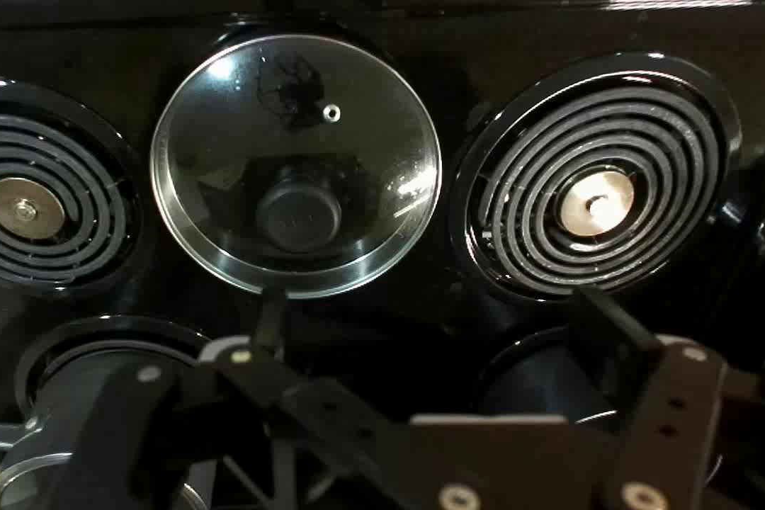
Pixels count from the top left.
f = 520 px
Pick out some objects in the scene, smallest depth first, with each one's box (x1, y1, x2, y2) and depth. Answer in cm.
- glass pot lid: [151, 34, 441, 298]; 37.8 cm
- coil stove burner: [452, 54, 740, 300]; 40.8 cm

